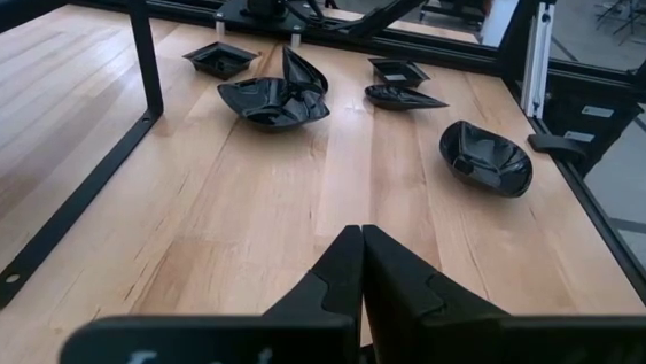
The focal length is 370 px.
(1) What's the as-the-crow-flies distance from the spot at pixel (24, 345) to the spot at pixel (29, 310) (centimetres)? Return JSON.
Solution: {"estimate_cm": 2.0}
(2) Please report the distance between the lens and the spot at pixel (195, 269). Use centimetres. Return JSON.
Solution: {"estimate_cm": 23.7}
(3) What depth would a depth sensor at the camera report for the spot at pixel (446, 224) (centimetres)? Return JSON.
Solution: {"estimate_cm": 29.9}
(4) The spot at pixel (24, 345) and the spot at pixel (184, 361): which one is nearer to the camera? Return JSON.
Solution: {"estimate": "spot at pixel (184, 361)"}
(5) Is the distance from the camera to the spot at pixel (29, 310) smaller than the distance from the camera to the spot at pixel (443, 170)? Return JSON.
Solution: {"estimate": true}
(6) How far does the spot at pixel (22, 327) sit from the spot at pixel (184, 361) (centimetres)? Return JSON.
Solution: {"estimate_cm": 22.7}
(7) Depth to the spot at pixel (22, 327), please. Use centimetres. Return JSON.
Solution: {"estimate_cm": 19.7}
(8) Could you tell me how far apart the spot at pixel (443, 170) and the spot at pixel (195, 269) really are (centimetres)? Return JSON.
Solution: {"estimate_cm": 23.7}
